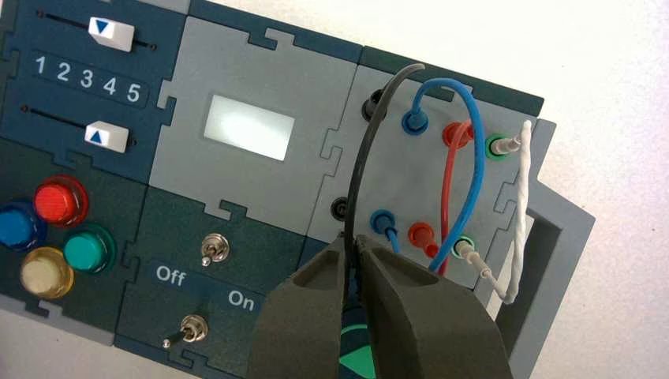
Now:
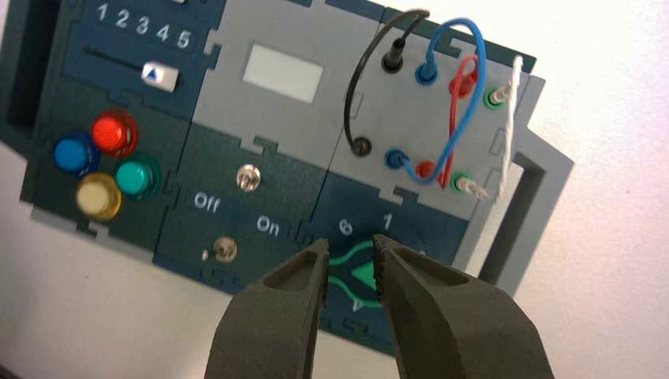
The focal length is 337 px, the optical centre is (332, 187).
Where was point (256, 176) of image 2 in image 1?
[224, 245]
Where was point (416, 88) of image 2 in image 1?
[404, 140]
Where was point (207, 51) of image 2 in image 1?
[161, 105]
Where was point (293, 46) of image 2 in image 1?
[259, 96]
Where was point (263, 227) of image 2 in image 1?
[235, 303]
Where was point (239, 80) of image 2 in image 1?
[199, 137]
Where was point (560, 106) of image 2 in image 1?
[571, 137]
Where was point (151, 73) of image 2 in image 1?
[94, 136]
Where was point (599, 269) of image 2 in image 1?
[624, 317]
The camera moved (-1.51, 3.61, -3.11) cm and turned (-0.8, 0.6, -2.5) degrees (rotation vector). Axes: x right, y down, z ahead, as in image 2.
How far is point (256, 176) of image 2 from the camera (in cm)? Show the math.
In image 1: (224, 245)
Lens distortion: small
Without the rotation = (224, 245) rotated by (0.8, -0.6, 2.5) degrees = (218, 236)
Disparity in y = 236 - 176 = 60 px
Pixels from centre = 236 - 187 = 49 px
Depth = (focal length * move down - pixels from centre * move ahead) / disparity = (337 * 3.61 - 49 * (-3.11)) / 60 = (1216.57 - (-152.39)) / 60 = 1368.96 / 60 = 22.8 cm
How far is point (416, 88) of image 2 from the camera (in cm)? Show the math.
In image 1: (404, 140)
Lens distortion: small
Without the rotation = (404, 140) rotated by (0.8, -0.6, 2.5) degrees = (403, 138)
Disparity in y = 138 - 88 = 50 px
Pixels from centre = 138 - 187 = -49 px
Depth = (focal length * move down - pixels from centre * move ahead) / disparity = (337 * 3.61 - (-49) * (-3.11)) / 50 = (1216.57 - 152.39) / 50 = 1064.18 / 50 = 21.3 cm
